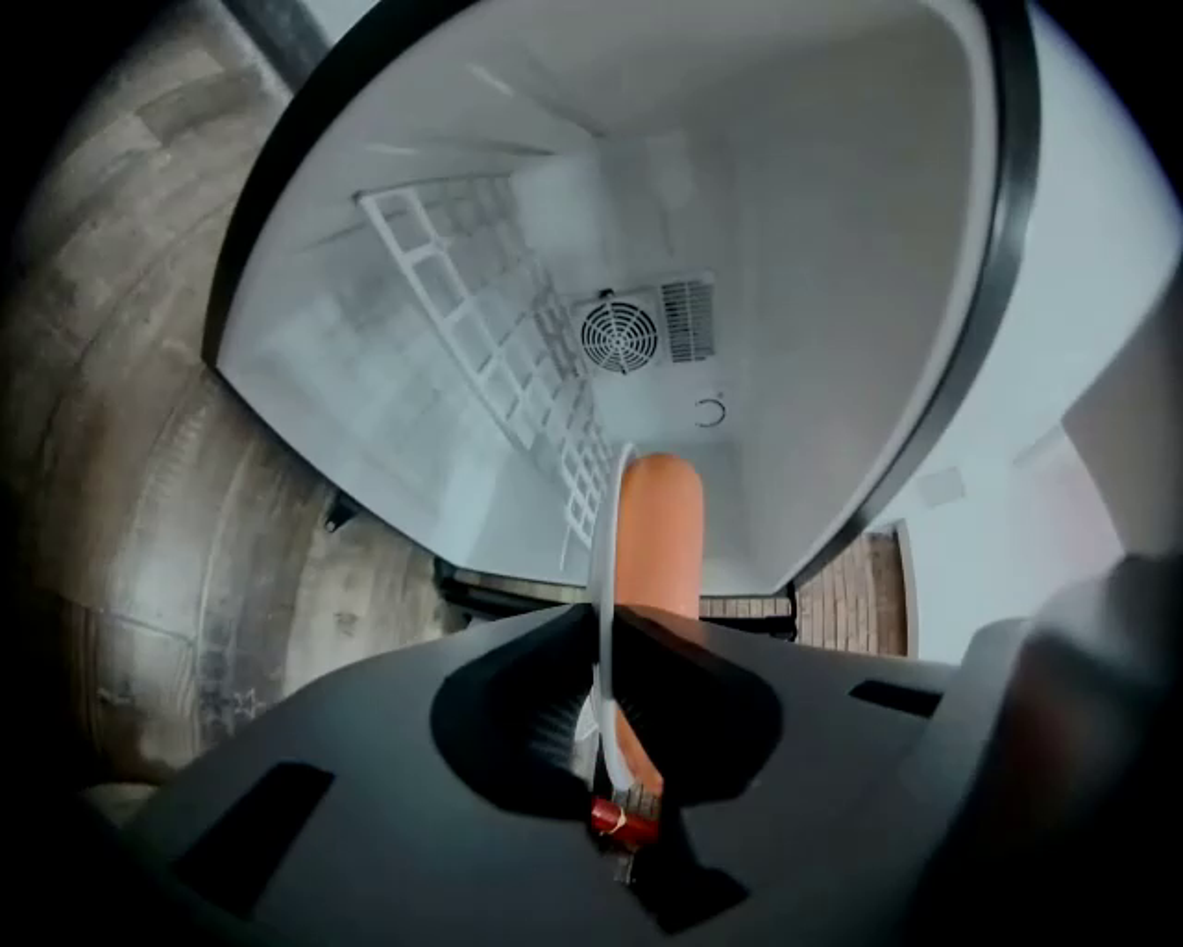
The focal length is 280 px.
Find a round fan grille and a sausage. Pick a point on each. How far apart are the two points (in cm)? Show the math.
Round fan grille: pixel (620, 339), depth ≈ 27.8 cm
Sausage: pixel (660, 539), depth ≈ 11.9 cm
Offset across the image ≈ 17.0 cm
Depth offset = 27.8 - 11.9 = 15.9 cm
Total distance = √(offset across the image² + depth offset²) = √(17.0² + 15.9²) = 23.3 cm
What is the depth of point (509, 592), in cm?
34.6
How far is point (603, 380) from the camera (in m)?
0.324
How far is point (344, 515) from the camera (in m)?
0.254
